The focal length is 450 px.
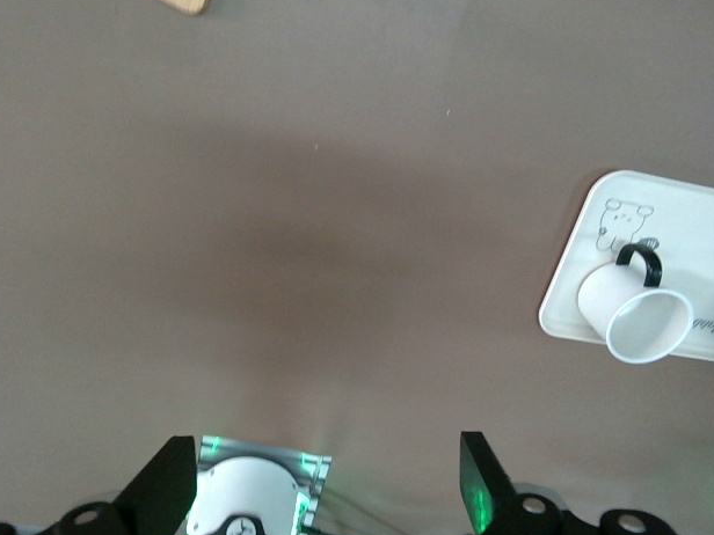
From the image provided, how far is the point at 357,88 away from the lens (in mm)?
453

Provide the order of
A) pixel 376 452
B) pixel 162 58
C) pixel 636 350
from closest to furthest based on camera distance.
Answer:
pixel 162 58
pixel 636 350
pixel 376 452

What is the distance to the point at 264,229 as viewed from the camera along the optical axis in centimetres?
51.1

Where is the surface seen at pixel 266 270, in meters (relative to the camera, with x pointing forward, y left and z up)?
(0.531, 0.107, -0.004)

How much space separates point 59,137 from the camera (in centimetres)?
46.2

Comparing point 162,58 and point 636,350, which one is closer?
point 162,58

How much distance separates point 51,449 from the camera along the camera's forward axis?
63.8cm

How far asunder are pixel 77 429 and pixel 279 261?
0.395m

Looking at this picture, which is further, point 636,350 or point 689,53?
point 636,350

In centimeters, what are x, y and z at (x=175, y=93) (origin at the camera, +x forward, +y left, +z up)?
(44.9, 18.1, 17.4)

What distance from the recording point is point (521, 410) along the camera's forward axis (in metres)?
0.636

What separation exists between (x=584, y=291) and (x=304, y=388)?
37.9 centimetres

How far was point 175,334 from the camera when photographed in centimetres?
56.4

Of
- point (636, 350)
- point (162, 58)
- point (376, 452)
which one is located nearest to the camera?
point (162, 58)

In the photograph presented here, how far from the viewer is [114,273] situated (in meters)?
0.527

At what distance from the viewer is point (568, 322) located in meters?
0.575

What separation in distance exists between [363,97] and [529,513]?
0.424 metres

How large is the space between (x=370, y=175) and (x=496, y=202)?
14.6 cm

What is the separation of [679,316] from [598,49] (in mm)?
301

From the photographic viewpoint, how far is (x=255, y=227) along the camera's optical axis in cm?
50.9

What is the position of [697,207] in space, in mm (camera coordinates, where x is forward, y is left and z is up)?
(516, -395, 69)

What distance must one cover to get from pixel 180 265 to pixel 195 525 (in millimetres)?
363

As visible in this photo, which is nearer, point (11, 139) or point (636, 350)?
point (11, 139)
